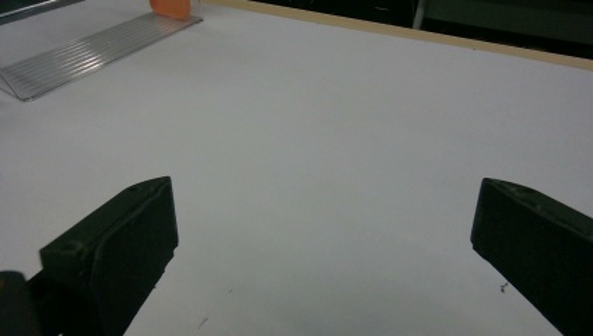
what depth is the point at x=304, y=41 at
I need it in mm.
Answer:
The camera sees the point at x=304, y=41 at a depth of 381 millimetres.
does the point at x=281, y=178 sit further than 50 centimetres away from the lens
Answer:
no
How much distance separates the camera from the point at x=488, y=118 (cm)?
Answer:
The camera is separated from the point at x=488, y=118 by 26.2 centimetres.
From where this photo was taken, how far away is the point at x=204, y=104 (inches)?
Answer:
Seen from the camera, the point at x=204, y=104 lies at a depth of 11.2 inches.
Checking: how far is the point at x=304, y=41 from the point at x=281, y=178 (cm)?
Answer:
The distance separating the point at x=304, y=41 and the point at x=281, y=178 is roughly 23.4 centimetres.
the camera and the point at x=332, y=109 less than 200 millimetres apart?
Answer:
no
